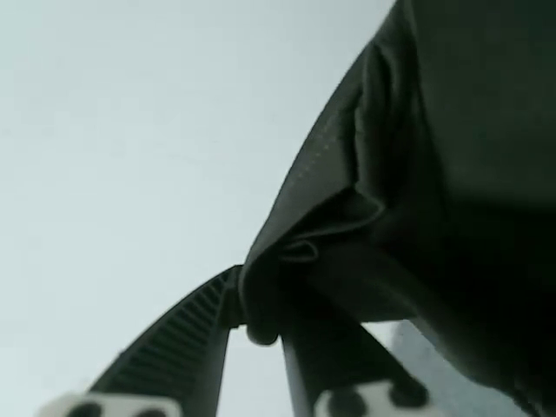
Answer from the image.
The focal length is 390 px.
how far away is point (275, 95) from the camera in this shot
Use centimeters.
33.9 centimeters, roughly.
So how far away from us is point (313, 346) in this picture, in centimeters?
Roughly 9.4 centimeters.
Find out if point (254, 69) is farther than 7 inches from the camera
yes
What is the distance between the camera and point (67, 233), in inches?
14.0 inches or so.
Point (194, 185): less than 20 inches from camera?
yes
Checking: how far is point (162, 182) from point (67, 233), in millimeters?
Best guess: 99 millimeters.
